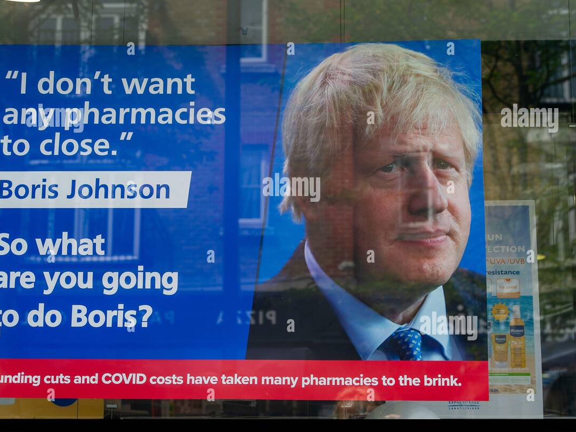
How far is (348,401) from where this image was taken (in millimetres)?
4152

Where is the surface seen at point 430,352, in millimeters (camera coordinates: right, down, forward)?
(858, 822, 4164)

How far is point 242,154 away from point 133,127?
0.71 metres

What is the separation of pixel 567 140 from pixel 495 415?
1755 mm

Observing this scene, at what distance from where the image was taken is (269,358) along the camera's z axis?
4.18 meters

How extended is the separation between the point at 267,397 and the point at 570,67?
2800 mm

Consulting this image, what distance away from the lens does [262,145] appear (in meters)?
4.32

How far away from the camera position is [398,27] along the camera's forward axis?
4.37 m

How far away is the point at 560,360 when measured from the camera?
4.21 m

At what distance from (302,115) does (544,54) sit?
159 centimetres

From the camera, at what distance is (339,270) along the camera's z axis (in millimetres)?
4223

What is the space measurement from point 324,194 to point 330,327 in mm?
810

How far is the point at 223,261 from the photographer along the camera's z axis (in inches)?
167

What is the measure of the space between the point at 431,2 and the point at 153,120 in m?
1.93

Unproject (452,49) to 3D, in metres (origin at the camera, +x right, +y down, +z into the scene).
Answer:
(1.04, -1.05, 4.34)

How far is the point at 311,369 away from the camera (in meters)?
4.16

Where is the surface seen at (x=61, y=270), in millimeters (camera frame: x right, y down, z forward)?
(-1397, 338, 4270)

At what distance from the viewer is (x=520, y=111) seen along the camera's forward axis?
170 inches
